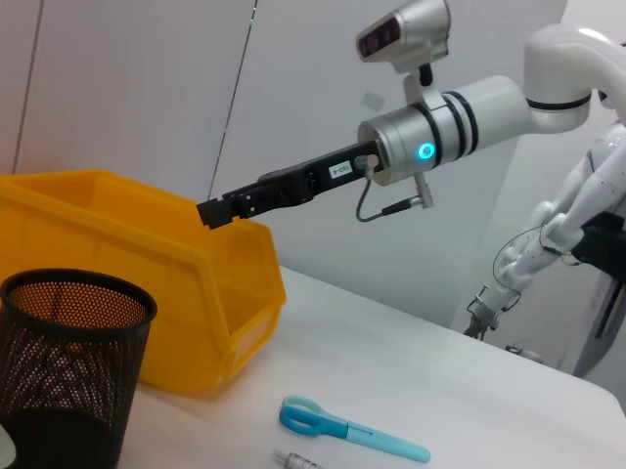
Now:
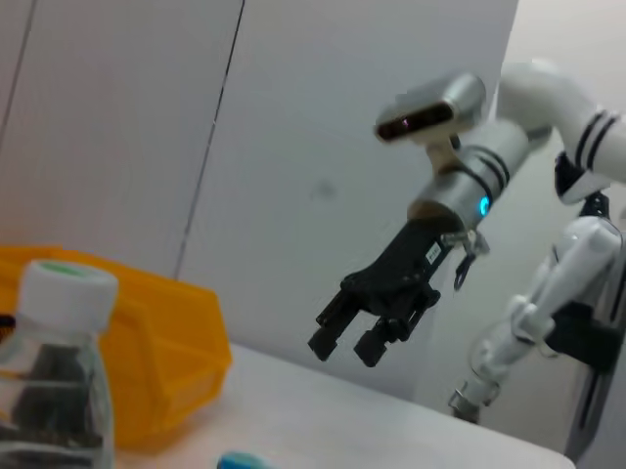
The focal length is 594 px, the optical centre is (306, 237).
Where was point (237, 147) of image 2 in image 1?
[277, 51]
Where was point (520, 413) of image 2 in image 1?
[535, 317]
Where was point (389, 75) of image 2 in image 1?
out of view
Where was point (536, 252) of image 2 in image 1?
[567, 158]
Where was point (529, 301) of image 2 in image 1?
[558, 210]
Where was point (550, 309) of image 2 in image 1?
[581, 219]
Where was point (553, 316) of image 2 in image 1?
[583, 226]
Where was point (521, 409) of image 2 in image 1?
[537, 314]
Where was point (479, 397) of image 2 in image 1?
[499, 303]
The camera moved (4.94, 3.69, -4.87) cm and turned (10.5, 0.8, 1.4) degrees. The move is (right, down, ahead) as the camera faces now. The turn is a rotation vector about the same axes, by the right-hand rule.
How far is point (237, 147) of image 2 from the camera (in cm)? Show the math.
In image 1: (277, 51)
Lens distortion: small
Corrected for the turn = (277, 51) rotated by (-10.5, -0.8, -1.4) degrees = (267, 166)
Shift in x = 267 - 237 = 30 px
Pixels from centre = 267 - 306 = -39 px
Depth = (focal length * move right - pixels from centre * move ahead) / shift = (594 * 4.94 - (-39) * (-4.87)) / 30 = (2934.36 - 189.93) / 30 = 2744.43 / 30 = 91.5 cm
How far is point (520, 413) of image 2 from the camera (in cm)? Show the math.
In image 1: (535, 317)
Lens distortion: small
Corrected for the turn = (535, 317) rotated by (-10.5, -0.8, -1.4) degrees = (538, 425)
Shift in x = 538 - 520 = 18 px
Pixels from centre = 538 - 306 = 232 px
Depth = (focal length * move right - pixels from centre * move ahead) / shift = (594 * 4.94 - 232 * (-4.87)) / 18 = (2934.36 - (-1129.84)) / 18 = 4064.2 / 18 = 225.8 cm
